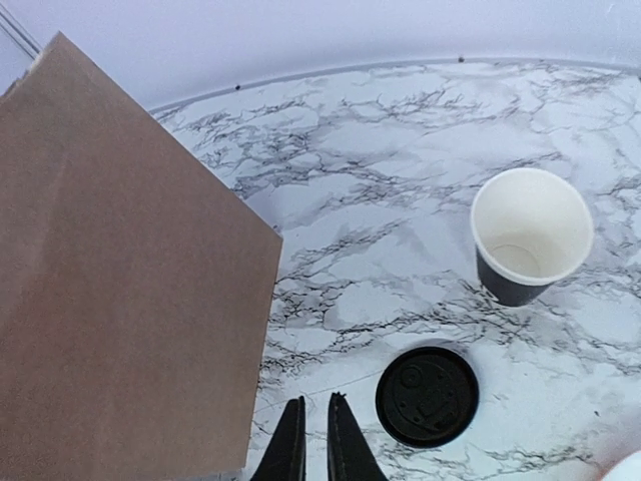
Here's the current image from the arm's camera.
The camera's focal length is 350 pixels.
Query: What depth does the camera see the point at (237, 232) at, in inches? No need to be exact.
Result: 13 inches.
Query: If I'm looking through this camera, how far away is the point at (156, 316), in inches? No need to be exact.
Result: 9 inches.
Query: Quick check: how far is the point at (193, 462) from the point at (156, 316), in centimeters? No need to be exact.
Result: 13 centimeters.
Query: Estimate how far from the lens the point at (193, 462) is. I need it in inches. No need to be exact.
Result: 9 inches.
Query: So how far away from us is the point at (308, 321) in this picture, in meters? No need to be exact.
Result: 0.34 meters.
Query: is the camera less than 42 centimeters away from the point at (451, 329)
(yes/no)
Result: Yes.
